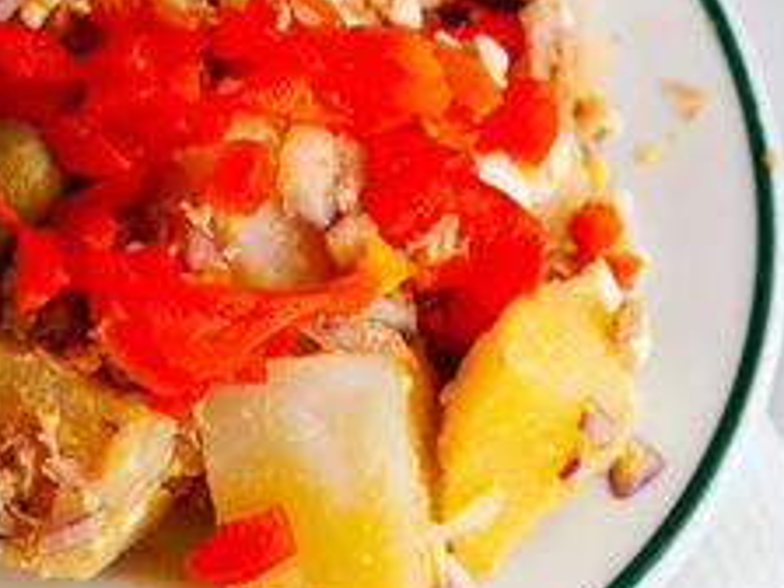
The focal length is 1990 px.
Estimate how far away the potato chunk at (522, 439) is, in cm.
28.6
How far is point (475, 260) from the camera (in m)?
0.295
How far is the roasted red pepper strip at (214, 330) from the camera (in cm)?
27.2
